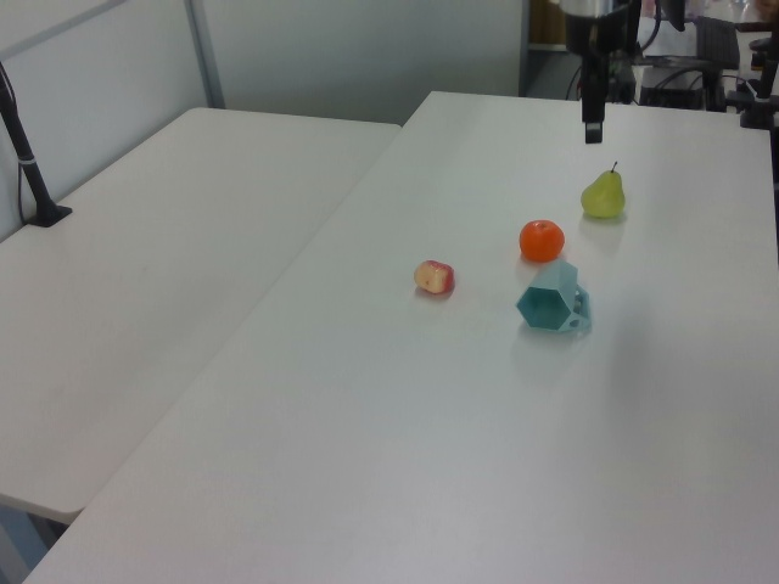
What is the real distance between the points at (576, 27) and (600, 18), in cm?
3.0
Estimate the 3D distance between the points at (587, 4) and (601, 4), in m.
0.02
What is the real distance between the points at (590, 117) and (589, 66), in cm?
6.3
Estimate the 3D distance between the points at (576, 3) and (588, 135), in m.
0.17
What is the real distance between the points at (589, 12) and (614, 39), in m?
0.05
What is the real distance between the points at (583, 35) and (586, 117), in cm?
9.8
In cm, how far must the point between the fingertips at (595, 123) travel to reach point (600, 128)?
5.4
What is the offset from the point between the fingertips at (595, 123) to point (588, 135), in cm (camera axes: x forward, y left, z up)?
-4.7, 2.3, -2.7
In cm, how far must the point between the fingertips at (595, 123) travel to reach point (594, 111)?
8.2
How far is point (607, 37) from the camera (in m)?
0.91
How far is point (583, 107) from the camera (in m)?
0.93
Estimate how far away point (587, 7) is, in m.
0.88
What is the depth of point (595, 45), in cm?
91.2
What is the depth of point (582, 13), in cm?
89.9
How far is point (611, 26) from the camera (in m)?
0.90
